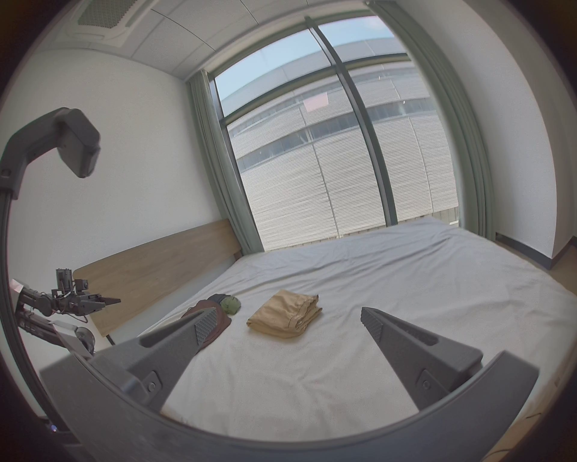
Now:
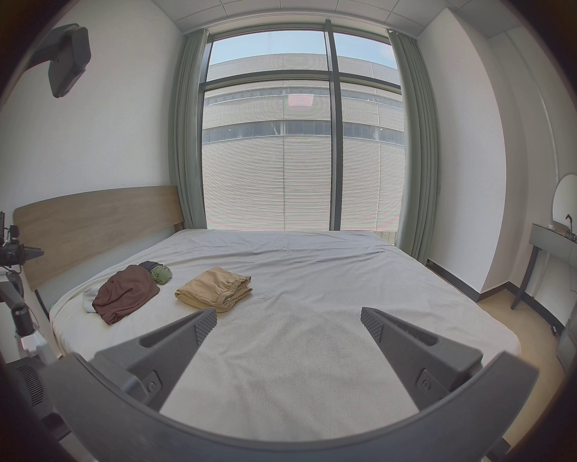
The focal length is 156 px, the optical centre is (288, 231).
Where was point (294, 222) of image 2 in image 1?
[348, 226]
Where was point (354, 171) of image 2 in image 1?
[393, 154]
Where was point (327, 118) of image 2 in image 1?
[349, 110]
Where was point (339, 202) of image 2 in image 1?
[388, 191]
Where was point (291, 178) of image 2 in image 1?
[332, 180]
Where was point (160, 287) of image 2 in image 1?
[232, 317]
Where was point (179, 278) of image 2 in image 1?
[248, 306]
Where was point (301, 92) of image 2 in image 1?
[314, 95]
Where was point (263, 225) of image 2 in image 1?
[318, 236]
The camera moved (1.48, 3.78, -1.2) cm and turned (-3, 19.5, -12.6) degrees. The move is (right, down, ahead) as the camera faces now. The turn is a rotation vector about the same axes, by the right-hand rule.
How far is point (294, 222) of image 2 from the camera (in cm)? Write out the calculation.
Same point in image 1: (348, 226)
Lens distortion: small
Without the rotation = (348, 226) rotated by (3, -19.5, 12.6) degrees = (293, 225)
Parallax in y = 225 − 222 = 3 px, too small to triangulate
Depth ≈ 162.3 cm
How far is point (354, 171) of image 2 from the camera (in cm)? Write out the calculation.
Same point in image 1: (393, 154)
Lens distortion: too large to triangulate
Depth ≈ 138.8 cm
